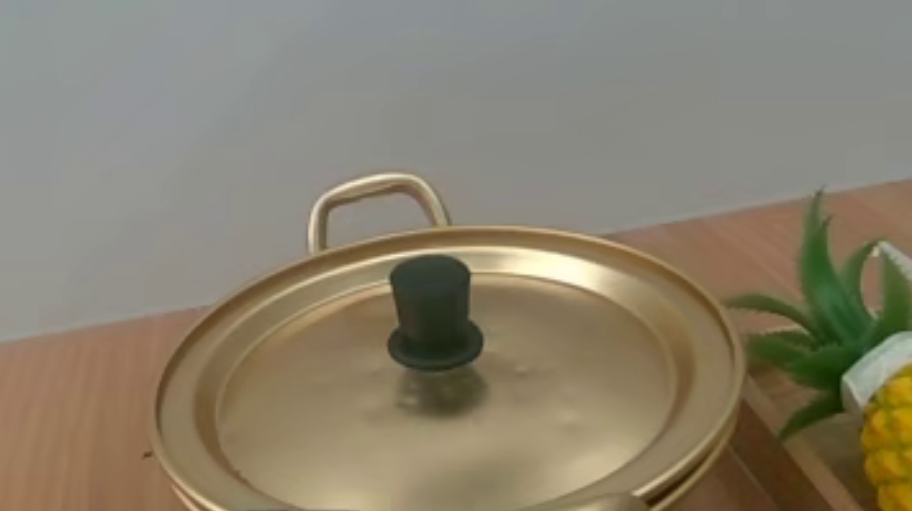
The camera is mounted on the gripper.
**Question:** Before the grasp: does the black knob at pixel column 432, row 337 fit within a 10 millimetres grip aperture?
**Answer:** No

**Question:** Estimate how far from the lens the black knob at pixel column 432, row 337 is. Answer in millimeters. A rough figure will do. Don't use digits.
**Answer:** Two hundred eighty-three millimetres

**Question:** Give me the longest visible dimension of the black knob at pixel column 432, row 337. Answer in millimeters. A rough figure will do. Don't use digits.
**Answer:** Thirty-three millimetres

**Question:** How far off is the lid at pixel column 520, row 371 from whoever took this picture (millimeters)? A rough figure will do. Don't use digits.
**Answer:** Two hundred eighty-four millimetres

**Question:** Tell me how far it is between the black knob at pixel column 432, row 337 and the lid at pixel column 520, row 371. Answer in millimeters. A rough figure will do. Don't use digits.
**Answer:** Twenty-six millimetres

